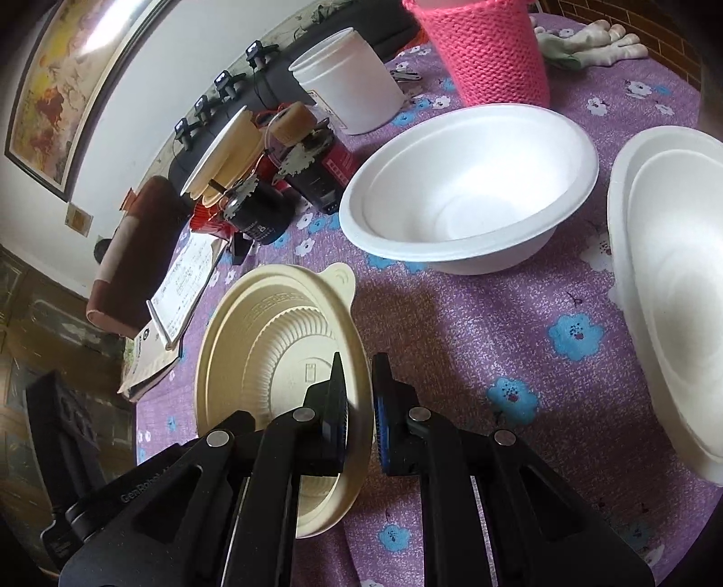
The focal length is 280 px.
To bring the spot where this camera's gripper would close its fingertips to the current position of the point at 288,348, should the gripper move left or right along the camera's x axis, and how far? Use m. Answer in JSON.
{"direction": "left", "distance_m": 0.046}

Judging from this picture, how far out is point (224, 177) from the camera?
11.24 inches

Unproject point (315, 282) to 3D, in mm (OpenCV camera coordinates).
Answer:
(-18, -6, 122)

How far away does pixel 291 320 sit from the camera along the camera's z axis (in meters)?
0.17

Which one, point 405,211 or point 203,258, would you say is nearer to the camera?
point 405,211

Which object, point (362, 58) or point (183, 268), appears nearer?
point (362, 58)

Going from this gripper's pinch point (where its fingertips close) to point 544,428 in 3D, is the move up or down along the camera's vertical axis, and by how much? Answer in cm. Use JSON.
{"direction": "down", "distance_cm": 2.1}

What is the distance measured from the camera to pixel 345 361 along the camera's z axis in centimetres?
10.0

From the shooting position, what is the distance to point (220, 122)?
3.363ft

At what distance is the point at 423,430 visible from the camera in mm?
71

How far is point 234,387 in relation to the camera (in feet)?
0.59

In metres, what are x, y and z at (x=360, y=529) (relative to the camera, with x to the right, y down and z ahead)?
(0.002, 0.128, 0.112)

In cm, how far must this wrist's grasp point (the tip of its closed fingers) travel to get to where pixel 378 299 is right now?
5.3

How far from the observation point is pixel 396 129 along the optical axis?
0.774 feet

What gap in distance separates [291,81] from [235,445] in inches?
51.06

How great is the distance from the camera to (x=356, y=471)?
0.09 m

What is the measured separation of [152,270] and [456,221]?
1.50 m

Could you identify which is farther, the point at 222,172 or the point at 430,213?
the point at 222,172

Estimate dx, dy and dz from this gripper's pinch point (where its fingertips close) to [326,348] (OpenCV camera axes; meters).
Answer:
(-0.019, -0.005, 0.033)

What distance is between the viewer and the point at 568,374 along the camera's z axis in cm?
9.3

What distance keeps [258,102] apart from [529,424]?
4.454 feet

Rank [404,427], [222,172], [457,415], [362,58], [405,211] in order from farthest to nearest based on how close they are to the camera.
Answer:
[222,172], [362,58], [405,211], [457,415], [404,427]

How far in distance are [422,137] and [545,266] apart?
106mm

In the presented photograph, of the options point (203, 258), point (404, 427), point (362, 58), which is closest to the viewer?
point (404, 427)

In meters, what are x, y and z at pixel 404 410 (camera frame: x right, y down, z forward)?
(0.015, 0.036, 0.083)

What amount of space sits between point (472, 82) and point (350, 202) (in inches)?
5.11

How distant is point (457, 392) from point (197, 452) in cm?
11.0
